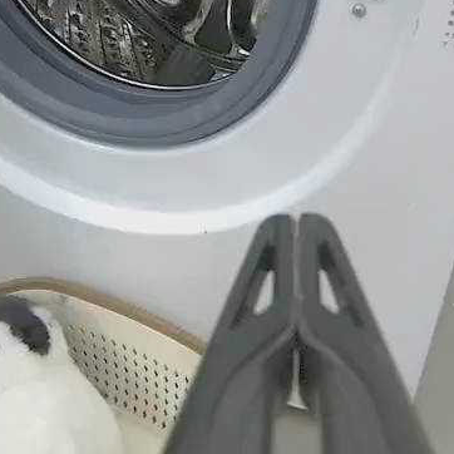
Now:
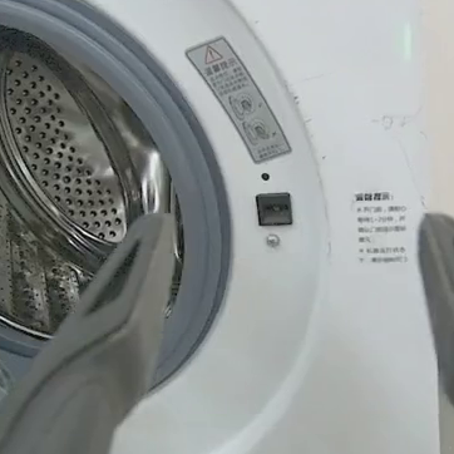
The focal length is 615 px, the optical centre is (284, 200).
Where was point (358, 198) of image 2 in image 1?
out of view
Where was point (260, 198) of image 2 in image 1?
out of view
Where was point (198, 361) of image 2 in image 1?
[258, 117]
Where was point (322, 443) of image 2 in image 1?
[358, 210]
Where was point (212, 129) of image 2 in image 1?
out of view
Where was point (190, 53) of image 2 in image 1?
out of view
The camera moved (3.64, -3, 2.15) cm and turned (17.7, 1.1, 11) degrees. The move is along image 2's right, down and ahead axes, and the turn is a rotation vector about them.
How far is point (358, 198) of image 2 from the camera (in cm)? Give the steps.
Match in image 1: out of view, so can't triangulate
Depth by eye ≈ 36.7 cm
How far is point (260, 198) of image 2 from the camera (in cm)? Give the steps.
Match in image 1: out of view, so can't triangulate
Depth by eye ≈ 39.7 cm
